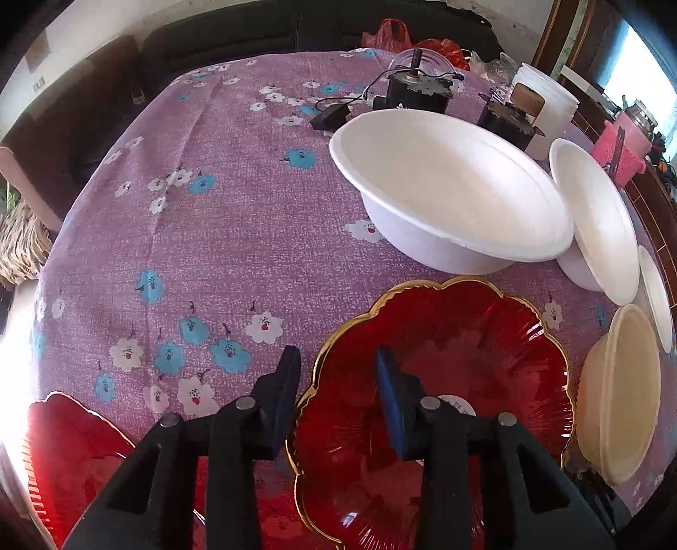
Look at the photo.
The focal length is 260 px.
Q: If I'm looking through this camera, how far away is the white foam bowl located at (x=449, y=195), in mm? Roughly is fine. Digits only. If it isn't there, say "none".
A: 169
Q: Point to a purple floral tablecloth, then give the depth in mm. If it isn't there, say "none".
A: (x=191, y=237), 158 mm
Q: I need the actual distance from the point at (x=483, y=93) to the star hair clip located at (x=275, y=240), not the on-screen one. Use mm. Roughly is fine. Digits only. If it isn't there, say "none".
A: none
